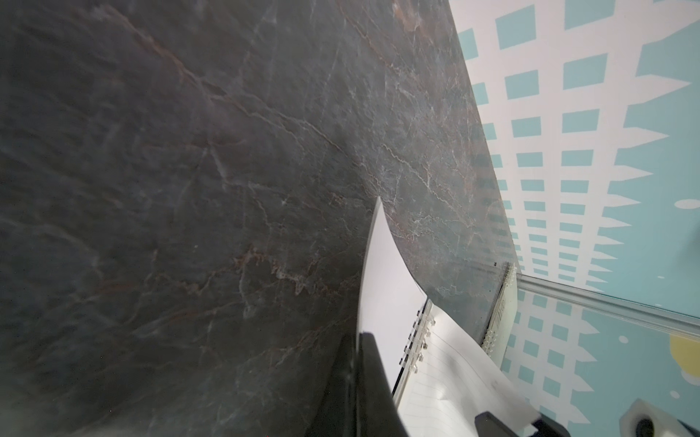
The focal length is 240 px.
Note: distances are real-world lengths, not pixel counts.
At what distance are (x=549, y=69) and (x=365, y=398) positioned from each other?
0.322m

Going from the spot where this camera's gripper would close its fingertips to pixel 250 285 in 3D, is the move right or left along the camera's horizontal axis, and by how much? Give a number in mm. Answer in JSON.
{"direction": "left", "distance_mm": 44}

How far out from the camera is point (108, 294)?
0.236 ft

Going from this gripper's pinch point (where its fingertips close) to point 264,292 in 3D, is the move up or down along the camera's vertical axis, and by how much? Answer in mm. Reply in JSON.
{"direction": "up", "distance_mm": 17}

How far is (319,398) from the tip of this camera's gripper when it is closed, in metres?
0.070

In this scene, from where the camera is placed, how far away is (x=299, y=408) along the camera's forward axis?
131 mm

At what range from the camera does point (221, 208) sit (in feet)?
0.302

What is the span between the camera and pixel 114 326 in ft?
0.241

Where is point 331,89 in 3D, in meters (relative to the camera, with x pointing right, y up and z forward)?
(-0.011, 0.058, 0.124)

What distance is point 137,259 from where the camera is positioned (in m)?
0.076

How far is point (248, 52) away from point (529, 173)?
0.414 meters

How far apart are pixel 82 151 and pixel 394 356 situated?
0.199 meters

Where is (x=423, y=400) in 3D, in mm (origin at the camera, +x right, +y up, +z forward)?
(66, -166, 229)

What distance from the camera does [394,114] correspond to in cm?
16.4

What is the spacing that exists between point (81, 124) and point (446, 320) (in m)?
0.269

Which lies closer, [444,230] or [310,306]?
[310,306]

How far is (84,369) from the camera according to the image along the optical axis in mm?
70

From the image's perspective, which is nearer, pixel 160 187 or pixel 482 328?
pixel 160 187

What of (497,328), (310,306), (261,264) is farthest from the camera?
(497,328)

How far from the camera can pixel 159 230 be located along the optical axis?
0.079m

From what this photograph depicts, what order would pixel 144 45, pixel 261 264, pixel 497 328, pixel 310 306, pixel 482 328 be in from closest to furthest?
1. pixel 144 45
2. pixel 261 264
3. pixel 310 306
4. pixel 482 328
5. pixel 497 328

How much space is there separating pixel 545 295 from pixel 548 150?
51.9cm

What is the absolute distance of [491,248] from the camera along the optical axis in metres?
0.384

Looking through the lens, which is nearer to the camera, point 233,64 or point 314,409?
point 233,64

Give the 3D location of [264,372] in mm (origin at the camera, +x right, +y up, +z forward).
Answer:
(-41, -69, 113)

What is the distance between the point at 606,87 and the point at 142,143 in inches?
14.34

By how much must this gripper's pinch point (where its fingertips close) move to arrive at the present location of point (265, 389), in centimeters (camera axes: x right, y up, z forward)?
(-4.1, -2.7, 1.9)
